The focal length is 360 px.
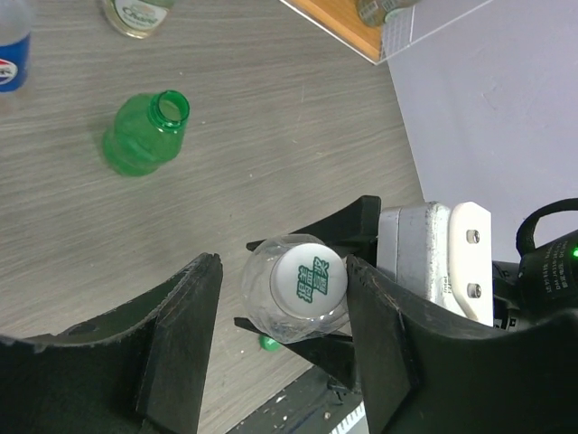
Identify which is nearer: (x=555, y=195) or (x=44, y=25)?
(x=44, y=25)

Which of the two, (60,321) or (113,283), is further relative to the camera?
(113,283)

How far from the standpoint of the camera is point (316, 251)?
142 millimetres

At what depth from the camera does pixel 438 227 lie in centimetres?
12.6

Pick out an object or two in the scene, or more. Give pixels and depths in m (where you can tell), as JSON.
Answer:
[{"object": "white cap", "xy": [309, 276], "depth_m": 0.140}, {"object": "cola-label bottle", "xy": [11, 54]}, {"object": "green bottle", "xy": [145, 136], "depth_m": 0.288}]

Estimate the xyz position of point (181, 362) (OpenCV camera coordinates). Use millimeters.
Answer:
(-29, 38, 94)

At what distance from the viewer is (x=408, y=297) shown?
97 millimetres

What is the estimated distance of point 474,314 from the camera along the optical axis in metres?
0.128

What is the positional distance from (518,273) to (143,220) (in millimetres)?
356

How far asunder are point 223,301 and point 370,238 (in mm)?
297

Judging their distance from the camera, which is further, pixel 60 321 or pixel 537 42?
pixel 537 42

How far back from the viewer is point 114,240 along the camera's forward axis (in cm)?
37.8

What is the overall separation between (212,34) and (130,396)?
0.492 m

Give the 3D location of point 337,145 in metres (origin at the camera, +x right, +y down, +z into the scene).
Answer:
(0.078, -0.121, 0.584)

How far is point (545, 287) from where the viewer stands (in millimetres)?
164

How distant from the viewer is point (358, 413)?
562 millimetres

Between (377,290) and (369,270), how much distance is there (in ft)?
0.063

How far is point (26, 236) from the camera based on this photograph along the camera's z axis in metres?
0.333
